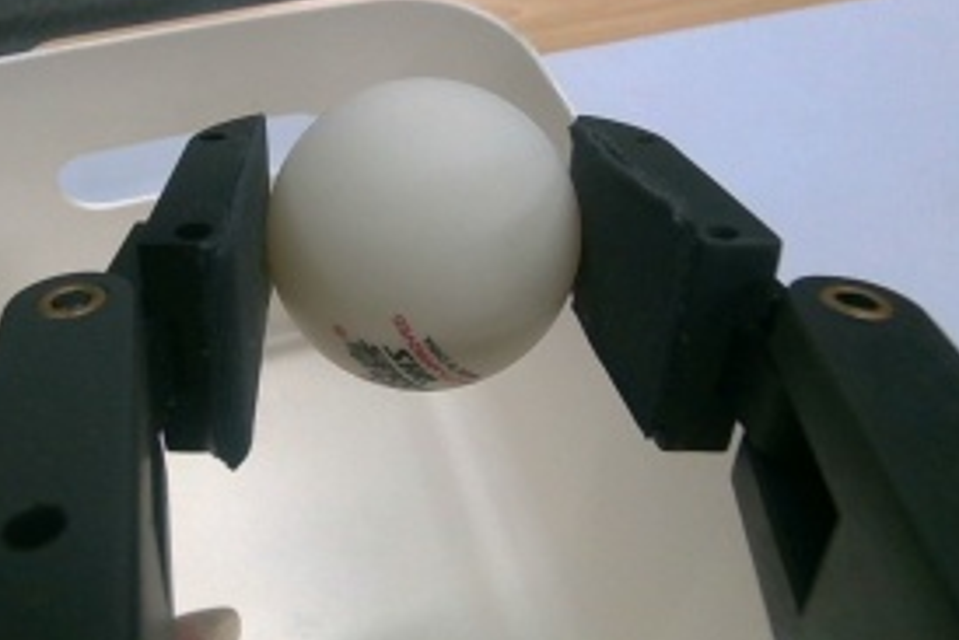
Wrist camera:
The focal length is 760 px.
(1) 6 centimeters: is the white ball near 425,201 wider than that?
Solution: no
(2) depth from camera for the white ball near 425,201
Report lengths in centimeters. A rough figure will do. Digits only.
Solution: 10
